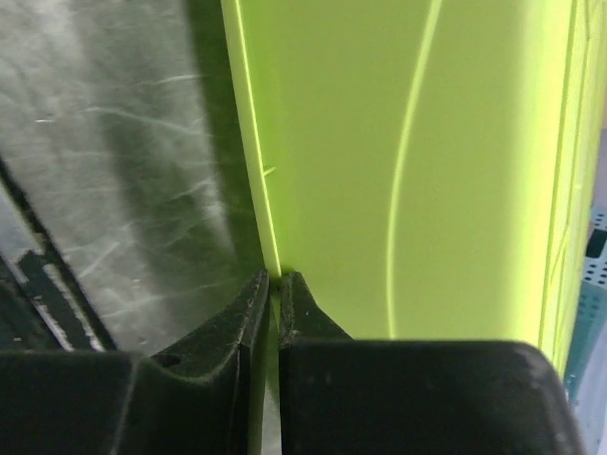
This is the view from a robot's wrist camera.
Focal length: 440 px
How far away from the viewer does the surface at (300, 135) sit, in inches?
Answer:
5.1 inches.
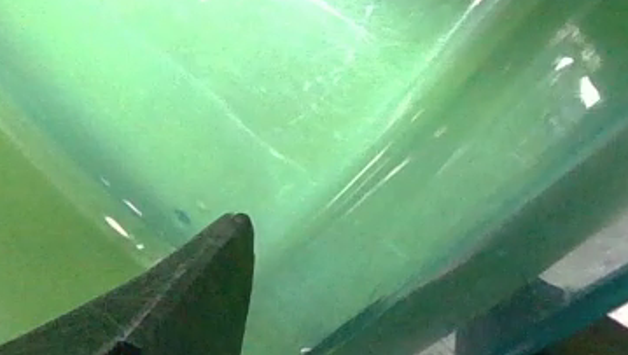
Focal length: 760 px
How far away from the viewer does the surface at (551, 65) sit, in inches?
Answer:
6.3 inches.
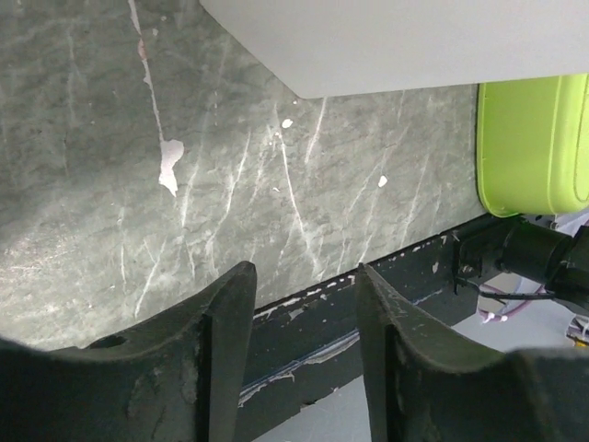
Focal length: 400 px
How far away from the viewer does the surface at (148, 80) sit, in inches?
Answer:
8.9 inches.
